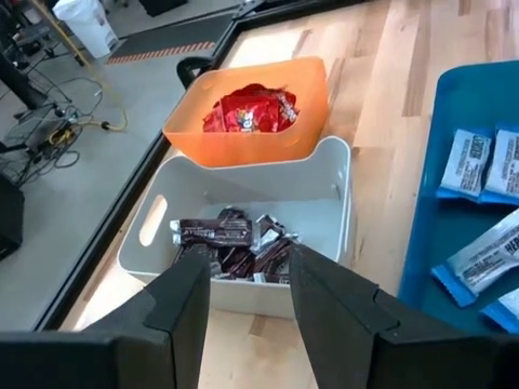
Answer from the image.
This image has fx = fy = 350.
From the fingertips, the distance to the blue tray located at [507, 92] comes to 31.5 centimeters.
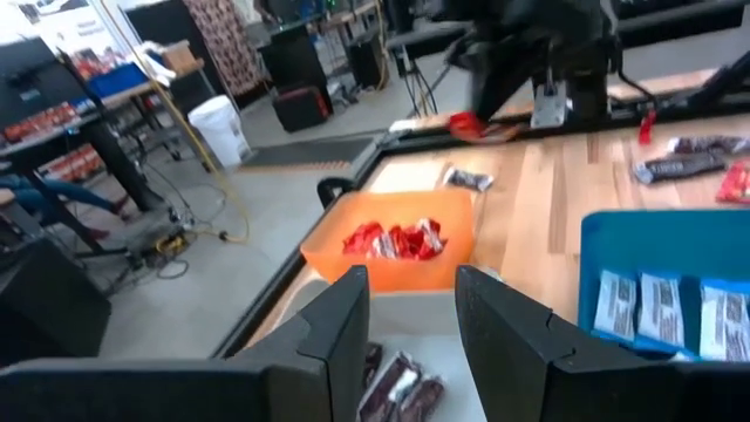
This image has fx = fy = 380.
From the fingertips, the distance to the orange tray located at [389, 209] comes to 40.0 centimeters.
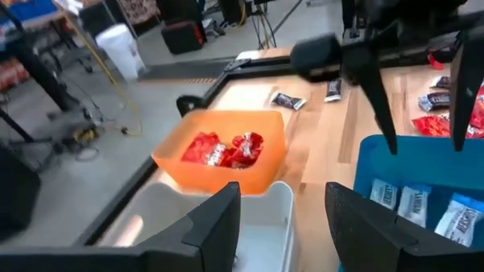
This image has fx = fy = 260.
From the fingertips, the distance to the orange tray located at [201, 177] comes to 27.3 centimeters.
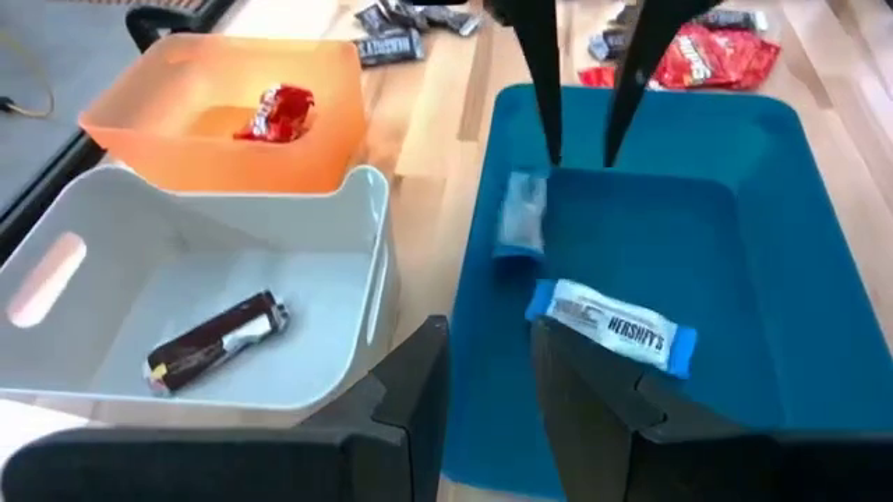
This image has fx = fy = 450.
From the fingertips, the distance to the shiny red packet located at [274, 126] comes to 31.5 centimeters.
